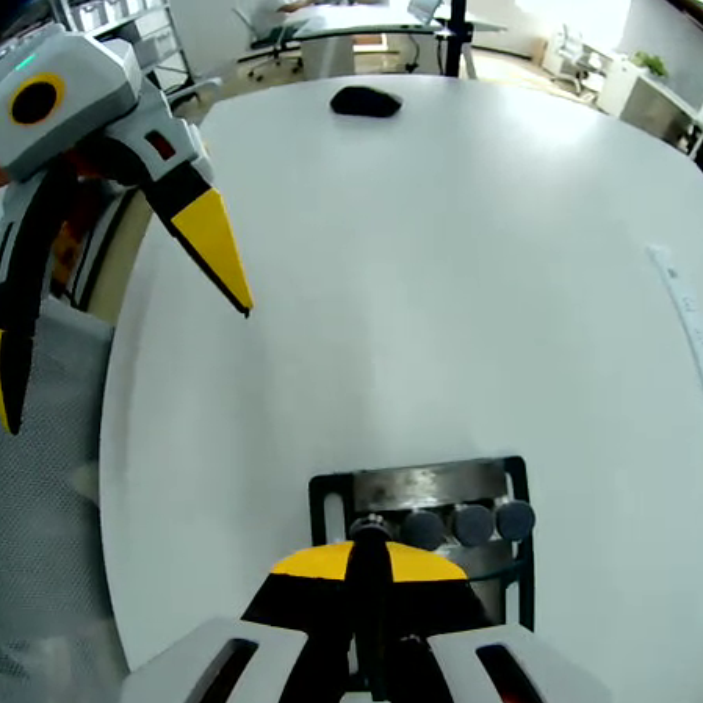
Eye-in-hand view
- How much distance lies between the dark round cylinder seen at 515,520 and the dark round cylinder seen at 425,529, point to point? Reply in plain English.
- approx 0.041m
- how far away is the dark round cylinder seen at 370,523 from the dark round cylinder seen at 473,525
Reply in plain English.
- That's roughly 0.045m.
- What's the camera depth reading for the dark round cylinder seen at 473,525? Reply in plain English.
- 0.129m.
